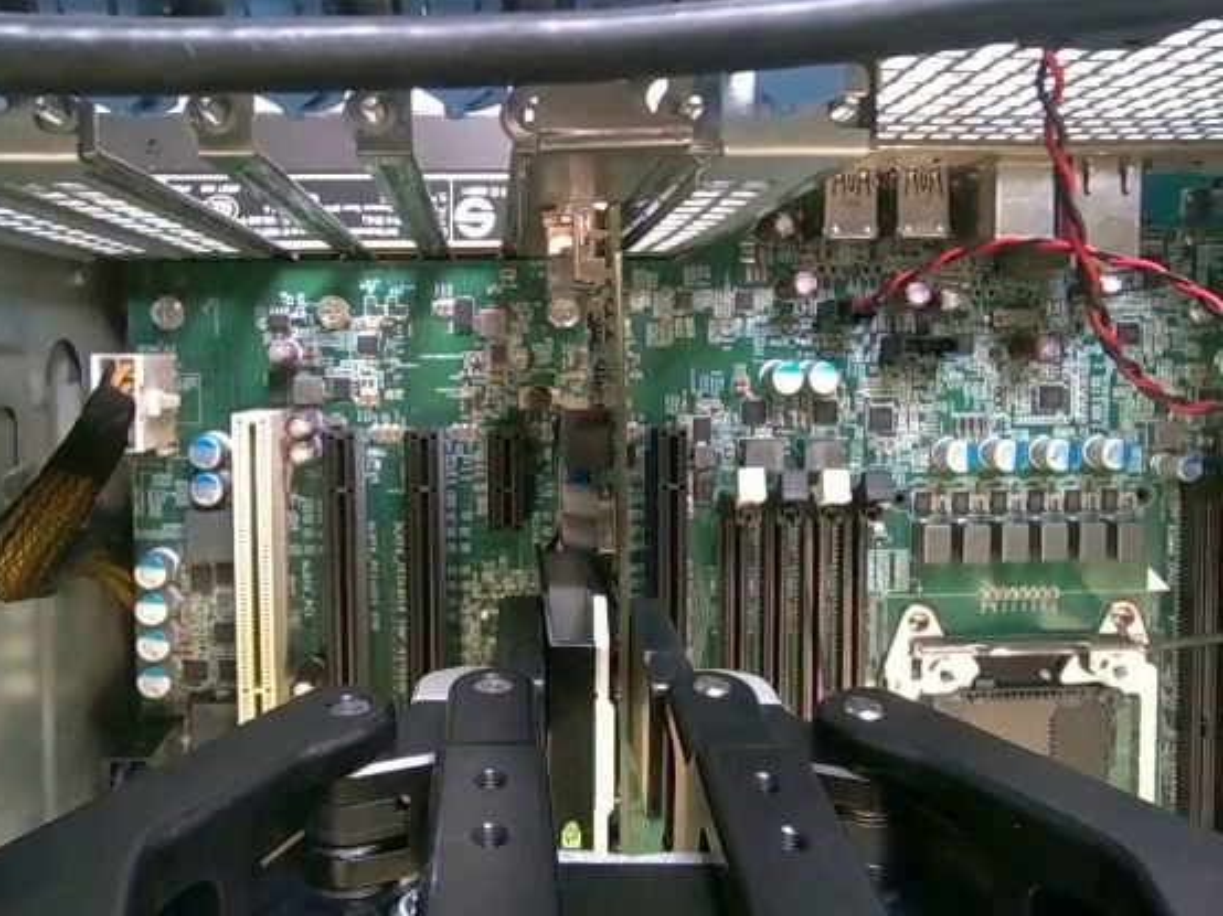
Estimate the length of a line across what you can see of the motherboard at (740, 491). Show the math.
Physical size ≈ 26.5 cm
Opposite edges: (180, 442), (1181, 531)
Size in the image = √((1181 - 180)² + (531 - 442)²) = 1005 px
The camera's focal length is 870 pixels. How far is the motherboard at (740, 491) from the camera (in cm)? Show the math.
Distance = focal length · physical size / size in the image = 870 · 26.5 / 1005 = 22.9 cm
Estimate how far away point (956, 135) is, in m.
0.18
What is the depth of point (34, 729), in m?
0.19
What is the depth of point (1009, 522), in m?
0.23
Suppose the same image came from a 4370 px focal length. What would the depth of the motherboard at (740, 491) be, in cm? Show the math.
Distance = focal length · physical size / size in the image = 4370 · 26.5 / 1005 = 115.2 cm
